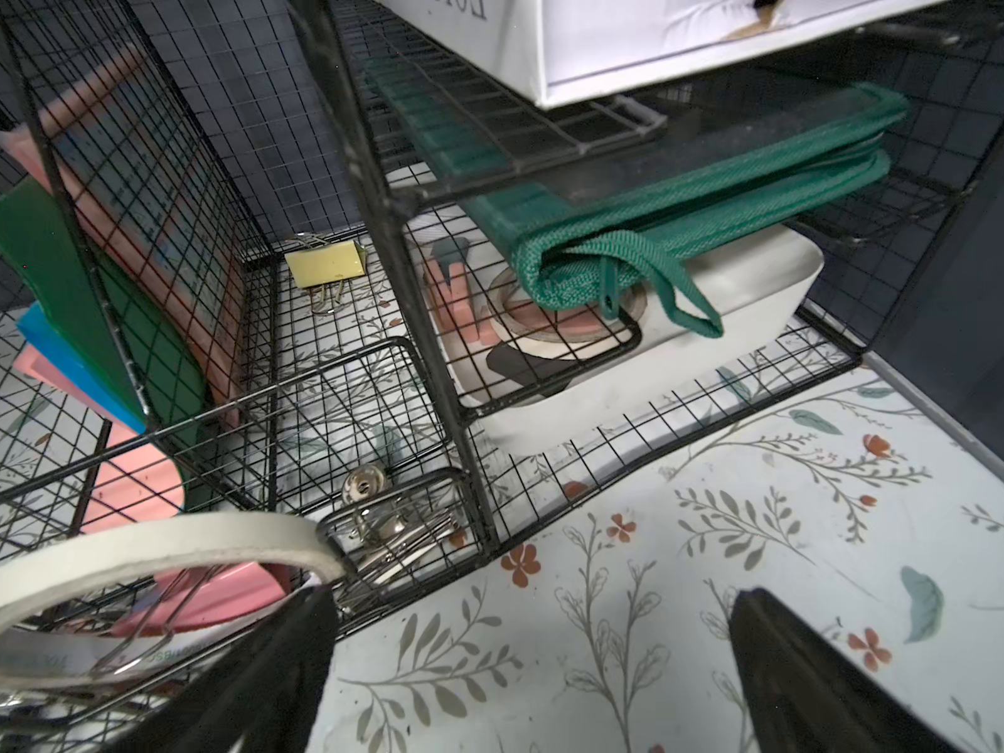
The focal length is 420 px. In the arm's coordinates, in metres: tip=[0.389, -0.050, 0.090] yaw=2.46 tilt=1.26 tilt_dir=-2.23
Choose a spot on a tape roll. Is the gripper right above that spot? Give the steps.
Tape roll: pixel (117, 572)
Where the gripper would land: (558, 693)
Error right in the picture ≈ -0.097 m
Error up in the picture ≈ 0.005 m
Picture right, in the arm's axes = (cos(yaw), sin(yaw)) = (cos(2.46), sin(2.46)) = (-0.777, 0.630)
Picture up, in the arm's axes = (-sin(yaw), cos(yaw)) = (-0.630, -0.777)
Move = error right * picture right + error up * picture up = -0.097 * (-0.777, 0.630) + 0.005 * (-0.630, -0.777) = (0.072, -0.065) m
Target = tip + move = (0.389, -0.050) + (0.072, -0.065) = (0.461, -0.115) m
Length of the move = sqrt(0.072^2 + (-0.065)^2) = 0.097 m
Lined up (within 0.02 m)? 0.097 >= 0.02, so no
